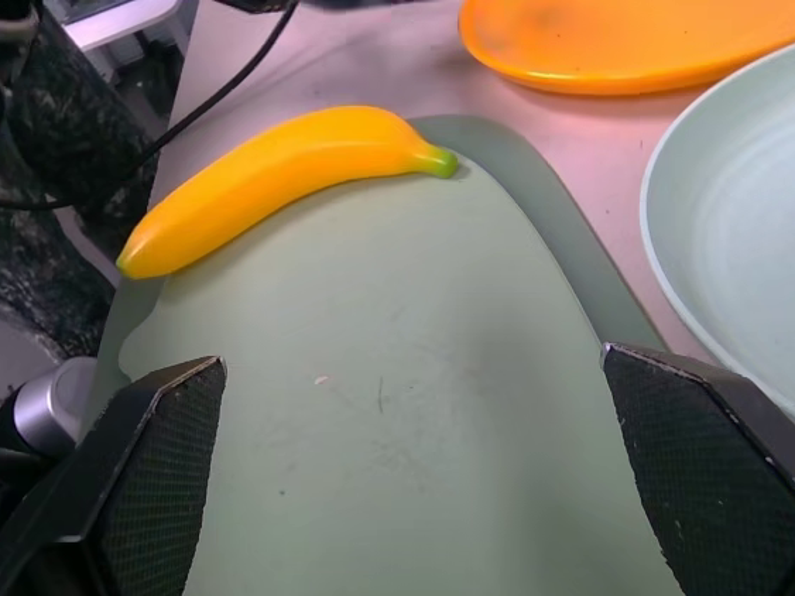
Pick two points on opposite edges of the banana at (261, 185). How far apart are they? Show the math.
Actual span ≈ 13.5 cm
Opposite edges: (135, 229), (415, 132)
Apparent span = √((415 − 135)² + (229 − 132)²) = 296 px
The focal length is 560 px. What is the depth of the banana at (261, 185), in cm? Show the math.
Depth = focal length × actual span ÷ apparent span = 560 × 13.5 ÷ 296 = 25.5 cm
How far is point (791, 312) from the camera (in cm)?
16.2
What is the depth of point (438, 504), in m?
0.163
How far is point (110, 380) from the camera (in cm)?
24.3
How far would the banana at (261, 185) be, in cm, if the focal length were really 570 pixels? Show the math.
Depth = focal length × actual span ÷ apparent span = 570 × 13.5 ÷ 296 = 26.0 cm
